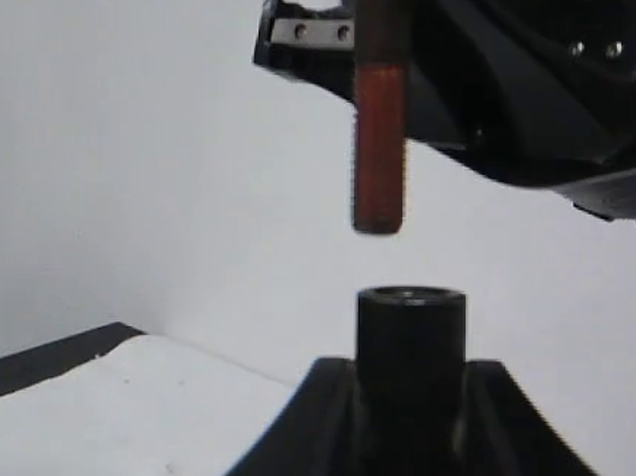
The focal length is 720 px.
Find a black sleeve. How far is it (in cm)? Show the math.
Location: (412, 372)
Edge pixels: (360, 404), (460, 407)
Size in the image = sqrt((460 - 360)^2 + (407 - 404)^2) = 100 px
Actual size: about 1.5 cm
Distance = focal length * actual size / size in the image = 720 * 1.5 / 100 = 10.8 cm
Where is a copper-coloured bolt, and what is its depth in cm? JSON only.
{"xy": [378, 109], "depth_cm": 11.8}
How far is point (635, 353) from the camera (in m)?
0.66
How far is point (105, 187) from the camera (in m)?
0.83
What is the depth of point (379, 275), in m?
0.72
